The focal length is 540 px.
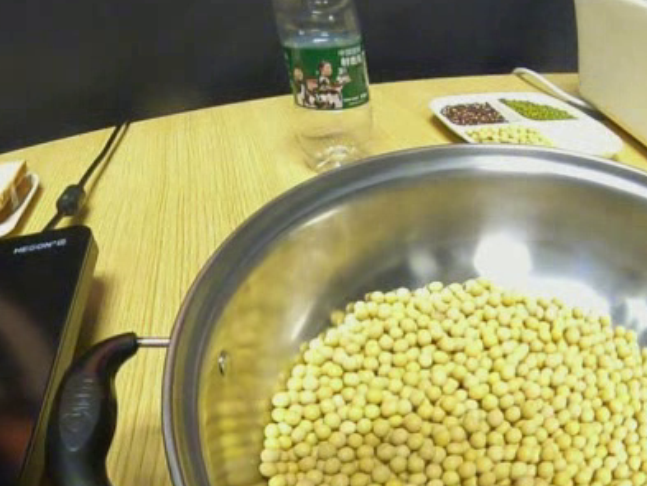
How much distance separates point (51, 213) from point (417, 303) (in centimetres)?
32.3

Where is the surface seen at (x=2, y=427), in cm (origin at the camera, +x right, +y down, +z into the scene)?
(-11.3, 7.8, 15.6)

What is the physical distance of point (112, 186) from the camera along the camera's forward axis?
455mm

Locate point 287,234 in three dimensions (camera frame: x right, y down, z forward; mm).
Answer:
(-16, -4, 236)

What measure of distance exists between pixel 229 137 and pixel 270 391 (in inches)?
14.70

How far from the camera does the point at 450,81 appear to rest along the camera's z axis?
2.080ft

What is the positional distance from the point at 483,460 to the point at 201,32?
1.997ft

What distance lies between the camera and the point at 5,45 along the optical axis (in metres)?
0.546

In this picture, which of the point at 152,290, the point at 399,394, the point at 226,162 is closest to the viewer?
the point at 399,394

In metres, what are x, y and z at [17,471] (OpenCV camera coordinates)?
(-0.097, 0.089, 0.140)

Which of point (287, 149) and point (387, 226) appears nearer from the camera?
point (387, 226)

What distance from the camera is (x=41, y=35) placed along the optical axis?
0.555 metres

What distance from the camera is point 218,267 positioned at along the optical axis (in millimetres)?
204

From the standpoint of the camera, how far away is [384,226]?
271 mm

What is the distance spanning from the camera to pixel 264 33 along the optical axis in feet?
2.070

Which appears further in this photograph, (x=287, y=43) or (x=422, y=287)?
(x=287, y=43)

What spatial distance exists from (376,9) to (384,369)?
22.86 inches

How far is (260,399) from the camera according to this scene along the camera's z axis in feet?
0.687

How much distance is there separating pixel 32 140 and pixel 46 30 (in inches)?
7.06

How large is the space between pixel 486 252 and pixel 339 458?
5.92 inches

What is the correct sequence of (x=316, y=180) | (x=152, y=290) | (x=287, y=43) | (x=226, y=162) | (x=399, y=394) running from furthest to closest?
1. (x=226, y=162)
2. (x=287, y=43)
3. (x=152, y=290)
4. (x=316, y=180)
5. (x=399, y=394)

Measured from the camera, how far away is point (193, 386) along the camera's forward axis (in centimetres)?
15.6

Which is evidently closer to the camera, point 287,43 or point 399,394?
point 399,394
